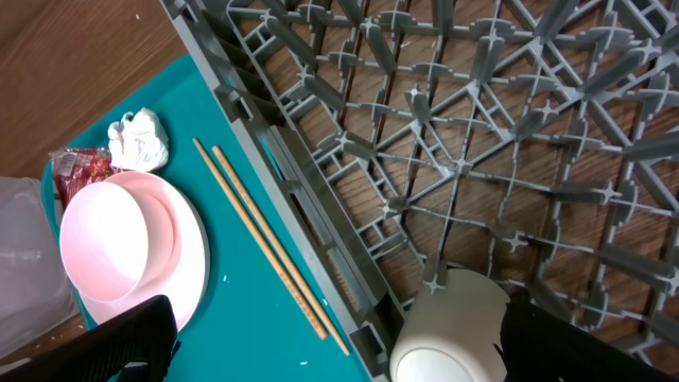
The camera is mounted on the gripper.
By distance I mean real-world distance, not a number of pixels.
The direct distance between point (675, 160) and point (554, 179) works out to 7.3 centimeters.
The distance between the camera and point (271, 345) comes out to 34.0 centimeters.
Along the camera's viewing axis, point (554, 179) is 26.1 centimeters out.
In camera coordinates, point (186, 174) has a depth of 37.0 centimeters.
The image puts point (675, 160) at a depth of 23.5 centimeters.
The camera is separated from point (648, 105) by 23.3 centimeters.
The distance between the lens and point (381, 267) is 30.1 centimeters.
